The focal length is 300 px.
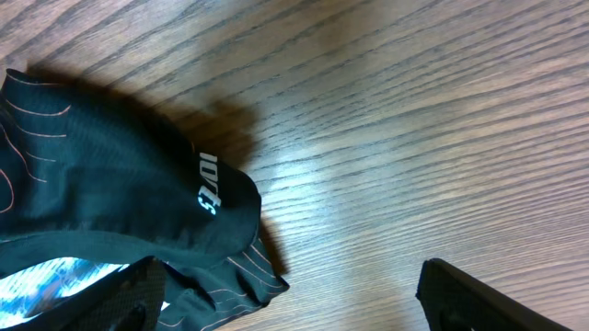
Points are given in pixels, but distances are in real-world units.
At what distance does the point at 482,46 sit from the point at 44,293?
0.243 m

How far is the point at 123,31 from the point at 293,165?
100 mm

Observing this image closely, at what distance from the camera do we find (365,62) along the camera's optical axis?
0.439ft

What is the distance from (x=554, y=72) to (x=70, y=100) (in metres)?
0.215

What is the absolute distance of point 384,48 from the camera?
5.14 inches

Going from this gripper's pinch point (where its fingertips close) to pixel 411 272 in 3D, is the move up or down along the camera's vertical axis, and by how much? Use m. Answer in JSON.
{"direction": "down", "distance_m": 0.046}

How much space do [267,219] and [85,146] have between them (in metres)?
0.106

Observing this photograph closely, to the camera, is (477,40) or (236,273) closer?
(477,40)

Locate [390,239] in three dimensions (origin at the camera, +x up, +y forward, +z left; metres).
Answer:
(-0.051, 0.202, -0.067)

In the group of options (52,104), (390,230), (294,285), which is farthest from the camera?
(294,285)

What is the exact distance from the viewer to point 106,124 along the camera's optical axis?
12.5 centimetres

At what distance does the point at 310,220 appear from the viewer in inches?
7.53

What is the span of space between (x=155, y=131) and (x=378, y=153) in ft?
0.382

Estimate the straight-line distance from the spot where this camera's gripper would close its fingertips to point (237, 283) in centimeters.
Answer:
10.9

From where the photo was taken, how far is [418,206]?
0.184 meters

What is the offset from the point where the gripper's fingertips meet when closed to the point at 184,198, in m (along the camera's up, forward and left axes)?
(0.020, 0.039, 0.048)

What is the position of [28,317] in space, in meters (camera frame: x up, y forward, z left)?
(-0.079, 0.154, 0.137)

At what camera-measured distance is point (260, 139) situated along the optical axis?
0.157 metres

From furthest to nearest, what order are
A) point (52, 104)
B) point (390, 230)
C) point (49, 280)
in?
point (390, 230) → point (49, 280) → point (52, 104)

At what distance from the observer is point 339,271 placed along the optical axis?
0.222 meters

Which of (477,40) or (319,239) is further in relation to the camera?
(319,239)

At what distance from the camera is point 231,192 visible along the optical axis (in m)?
0.139

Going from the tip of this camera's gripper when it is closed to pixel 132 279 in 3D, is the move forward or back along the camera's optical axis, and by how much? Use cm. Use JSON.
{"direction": "back", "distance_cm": 1.8}

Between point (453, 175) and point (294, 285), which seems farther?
point (294, 285)

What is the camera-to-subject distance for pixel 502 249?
208 mm

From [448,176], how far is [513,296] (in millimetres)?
154

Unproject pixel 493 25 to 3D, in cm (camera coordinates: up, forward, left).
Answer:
(5.9, 12.5, -8.6)
